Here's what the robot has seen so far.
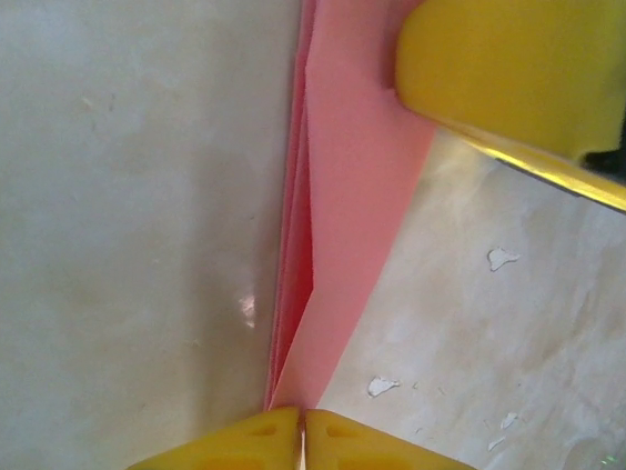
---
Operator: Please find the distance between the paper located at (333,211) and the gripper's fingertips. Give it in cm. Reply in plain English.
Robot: The paper located at (333,211) is 4.7cm away.
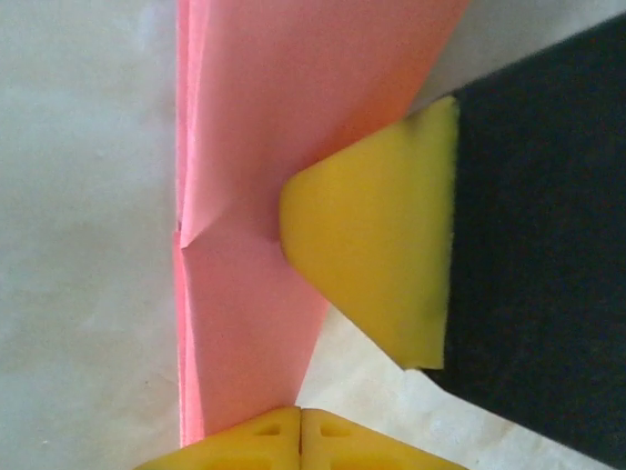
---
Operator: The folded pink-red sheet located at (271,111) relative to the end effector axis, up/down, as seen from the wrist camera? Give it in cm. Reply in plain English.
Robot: 6.3cm up in the tool frame.
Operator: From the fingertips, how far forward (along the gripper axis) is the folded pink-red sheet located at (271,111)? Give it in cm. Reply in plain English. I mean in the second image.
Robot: Something like 1.4cm.
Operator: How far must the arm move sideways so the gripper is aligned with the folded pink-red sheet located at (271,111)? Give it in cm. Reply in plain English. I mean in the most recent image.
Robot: 0.6cm left.
